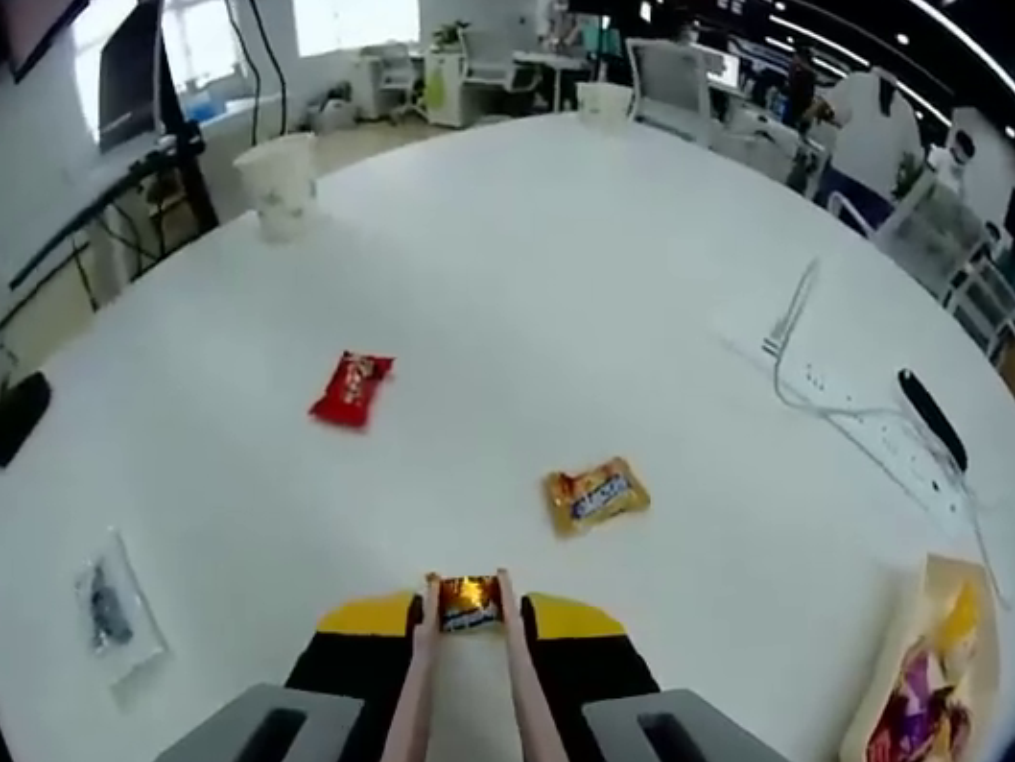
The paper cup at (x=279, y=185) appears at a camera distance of 11 inches.
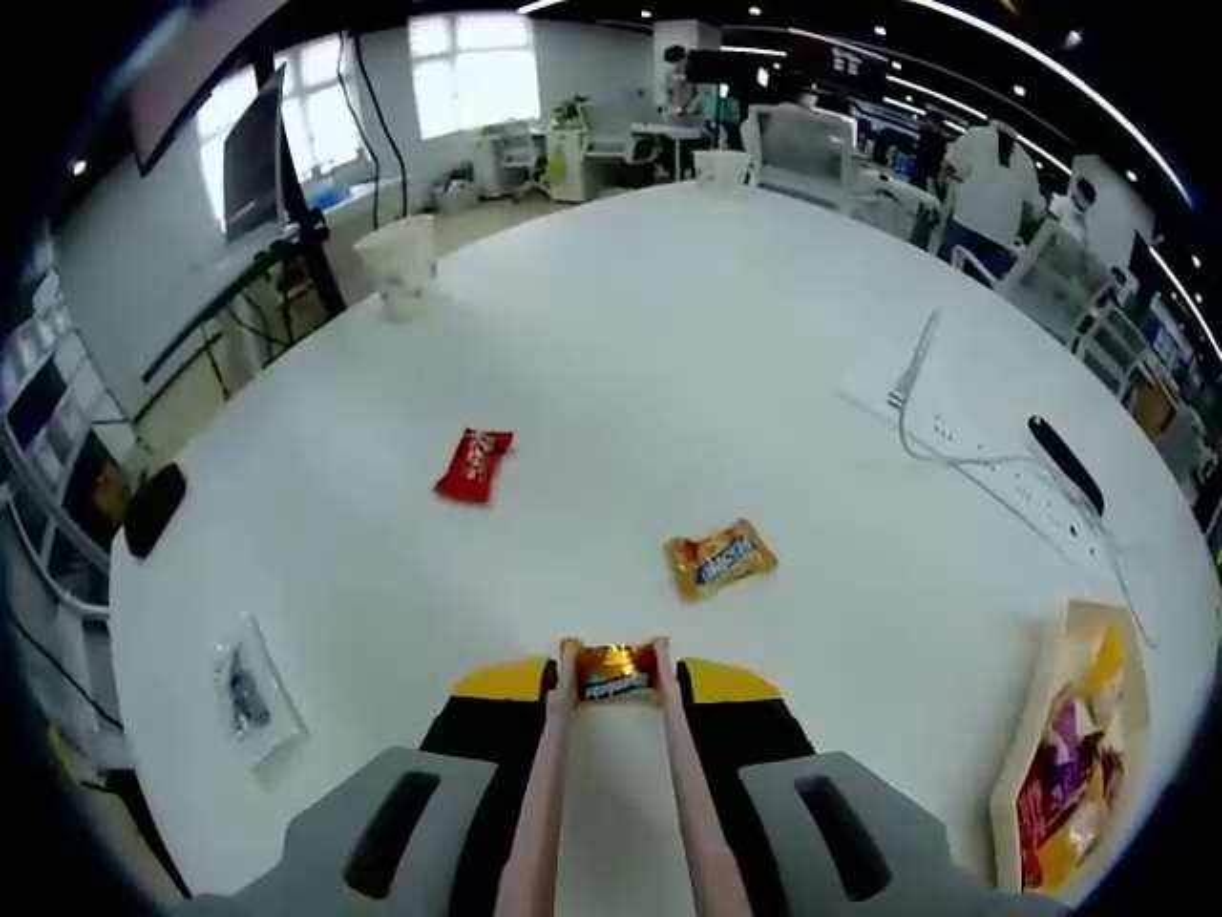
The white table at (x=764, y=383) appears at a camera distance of 9 inches.
